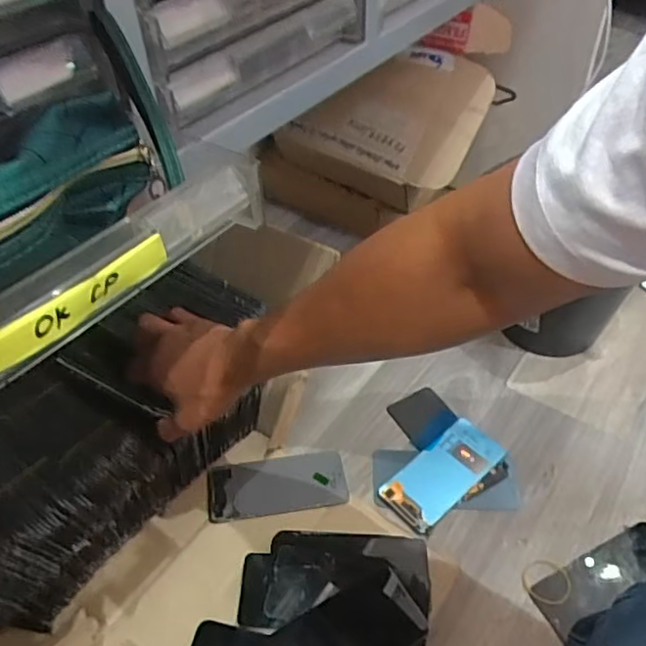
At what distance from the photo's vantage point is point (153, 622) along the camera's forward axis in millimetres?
571

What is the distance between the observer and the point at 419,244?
0.348 meters

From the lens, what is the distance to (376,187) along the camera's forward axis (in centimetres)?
92.5

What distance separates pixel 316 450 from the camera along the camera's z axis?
28.17 inches

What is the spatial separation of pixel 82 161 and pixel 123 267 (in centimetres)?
5.2

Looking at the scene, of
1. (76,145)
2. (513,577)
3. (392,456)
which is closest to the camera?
(76,145)

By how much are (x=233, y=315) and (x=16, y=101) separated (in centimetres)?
36.1

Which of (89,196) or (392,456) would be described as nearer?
(89,196)

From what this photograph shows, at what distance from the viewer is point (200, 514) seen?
2.129 ft

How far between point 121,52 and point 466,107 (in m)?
0.641

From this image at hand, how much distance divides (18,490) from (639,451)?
664 millimetres

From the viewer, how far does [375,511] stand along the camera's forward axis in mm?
655

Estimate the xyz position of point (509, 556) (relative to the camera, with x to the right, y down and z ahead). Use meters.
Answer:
(0.195, 0.244, 0.622)

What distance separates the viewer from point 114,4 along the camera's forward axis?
352 mm

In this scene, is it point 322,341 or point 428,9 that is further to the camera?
point 428,9

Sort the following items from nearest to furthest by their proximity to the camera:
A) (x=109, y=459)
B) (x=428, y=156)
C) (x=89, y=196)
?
(x=89, y=196) < (x=109, y=459) < (x=428, y=156)

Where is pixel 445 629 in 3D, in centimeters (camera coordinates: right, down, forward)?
(11.8, 29.4, 57.0)

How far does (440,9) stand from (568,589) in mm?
638

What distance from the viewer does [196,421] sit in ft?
1.779

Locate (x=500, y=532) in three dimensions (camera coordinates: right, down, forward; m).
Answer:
(0.191, 0.226, 0.641)

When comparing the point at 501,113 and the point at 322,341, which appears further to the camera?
the point at 501,113

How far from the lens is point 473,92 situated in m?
0.859

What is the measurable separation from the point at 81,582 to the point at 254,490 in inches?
7.64
